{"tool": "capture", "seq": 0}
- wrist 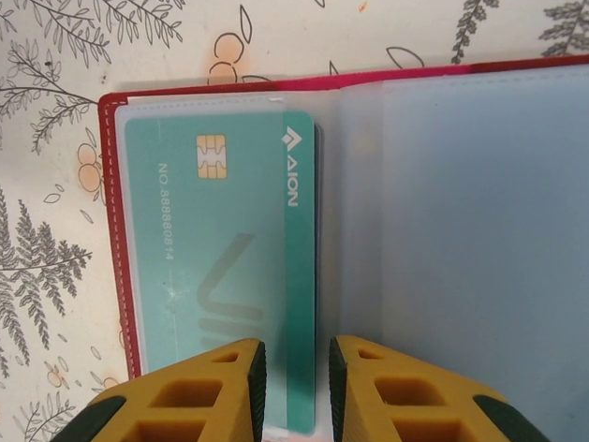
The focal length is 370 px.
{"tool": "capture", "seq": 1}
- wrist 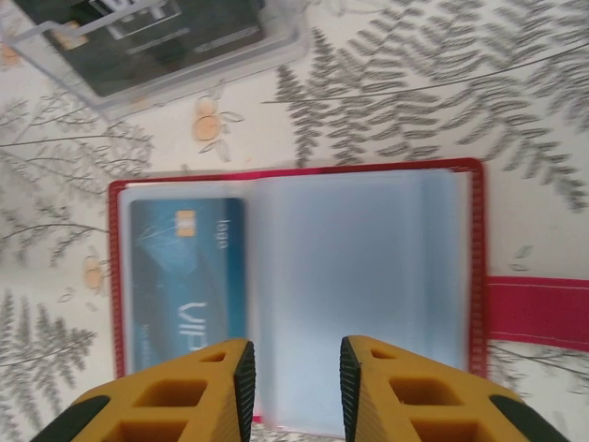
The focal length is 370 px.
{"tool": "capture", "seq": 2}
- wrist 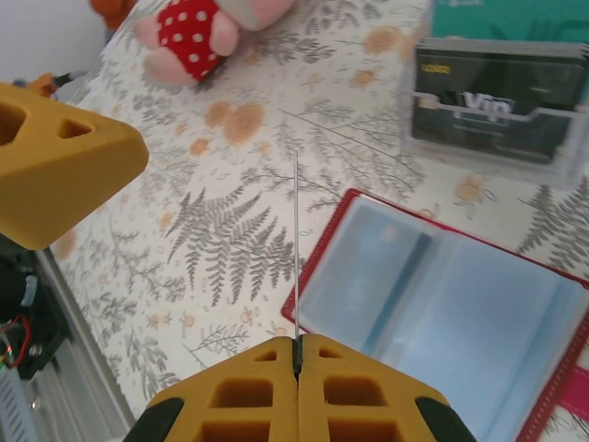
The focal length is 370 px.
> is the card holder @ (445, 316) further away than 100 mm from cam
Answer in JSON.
{"answer": true}
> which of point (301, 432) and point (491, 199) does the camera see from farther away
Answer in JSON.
{"answer": "point (491, 199)"}
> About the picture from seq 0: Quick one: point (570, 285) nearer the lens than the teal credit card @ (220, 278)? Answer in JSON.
{"answer": true}
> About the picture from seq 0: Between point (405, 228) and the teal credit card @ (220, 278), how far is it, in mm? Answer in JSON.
{"answer_mm": 51}
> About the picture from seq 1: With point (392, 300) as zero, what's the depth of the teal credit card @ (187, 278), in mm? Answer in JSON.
{"answer_mm": 26}
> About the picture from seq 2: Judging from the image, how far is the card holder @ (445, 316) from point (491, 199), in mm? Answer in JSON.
{"answer_mm": 77}
